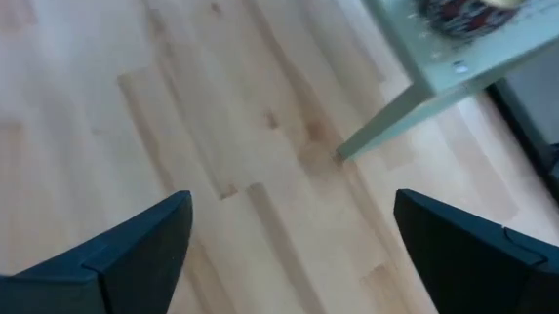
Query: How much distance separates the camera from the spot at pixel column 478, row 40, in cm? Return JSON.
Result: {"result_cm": 22.1}
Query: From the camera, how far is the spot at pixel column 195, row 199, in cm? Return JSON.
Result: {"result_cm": 29.6}
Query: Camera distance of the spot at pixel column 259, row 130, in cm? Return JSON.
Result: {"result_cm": 32.8}
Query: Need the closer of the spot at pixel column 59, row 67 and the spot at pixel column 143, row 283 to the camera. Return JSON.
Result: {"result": "spot at pixel column 143, row 283"}
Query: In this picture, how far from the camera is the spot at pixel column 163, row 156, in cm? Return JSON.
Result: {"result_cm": 29.9}
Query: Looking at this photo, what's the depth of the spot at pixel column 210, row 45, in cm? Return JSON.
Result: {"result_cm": 33.8}
